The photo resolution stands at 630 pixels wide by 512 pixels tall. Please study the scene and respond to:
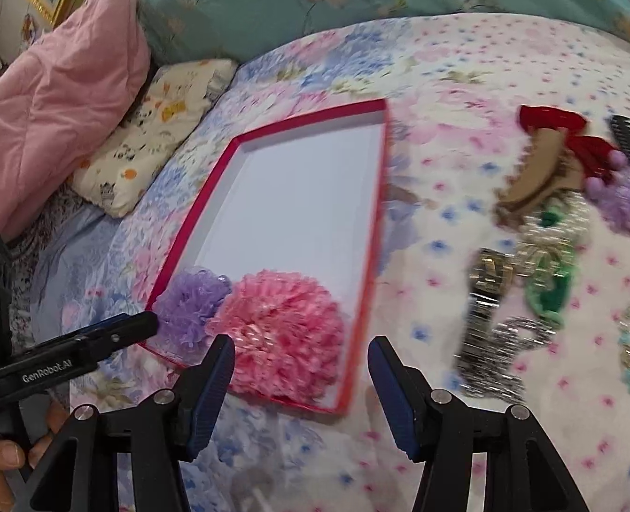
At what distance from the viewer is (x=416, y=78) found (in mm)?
309

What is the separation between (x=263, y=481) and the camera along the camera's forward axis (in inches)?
5.96

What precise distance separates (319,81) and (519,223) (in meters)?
0.36

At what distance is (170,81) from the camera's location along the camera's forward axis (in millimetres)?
548

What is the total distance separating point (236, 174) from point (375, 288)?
0.809 ft

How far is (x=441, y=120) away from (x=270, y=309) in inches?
9.60

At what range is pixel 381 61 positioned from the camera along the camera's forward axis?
359 mm

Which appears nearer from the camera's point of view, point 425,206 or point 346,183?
point 425,206

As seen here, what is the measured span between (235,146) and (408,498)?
1.346 feet

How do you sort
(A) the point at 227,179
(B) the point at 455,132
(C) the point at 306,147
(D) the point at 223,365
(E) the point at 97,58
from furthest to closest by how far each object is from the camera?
(E) the point at 97,58 → (A) the point at 227,179 → (C) the point at 306,147 → (B) the point at 455,132 → (D) the point at 223,365

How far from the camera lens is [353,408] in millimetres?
157

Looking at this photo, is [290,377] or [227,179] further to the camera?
[227,179]

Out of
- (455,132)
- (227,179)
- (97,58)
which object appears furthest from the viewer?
(97,58)

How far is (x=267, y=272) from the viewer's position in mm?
200

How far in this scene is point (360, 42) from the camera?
0.38 m

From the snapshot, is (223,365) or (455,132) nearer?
(223,365)

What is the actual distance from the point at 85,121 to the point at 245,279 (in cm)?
54.4

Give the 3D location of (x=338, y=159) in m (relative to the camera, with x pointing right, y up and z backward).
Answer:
(0.024, 0.097, -0.280)

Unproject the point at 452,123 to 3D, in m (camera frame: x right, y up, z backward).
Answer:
(0.138, 0.131, -0.242)

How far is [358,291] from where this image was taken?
200 millimetres

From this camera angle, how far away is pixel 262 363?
0.16 meters

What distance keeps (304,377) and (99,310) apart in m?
0.35

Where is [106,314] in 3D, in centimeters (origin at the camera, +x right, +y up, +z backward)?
(-29.8, -8.3, -33.1)
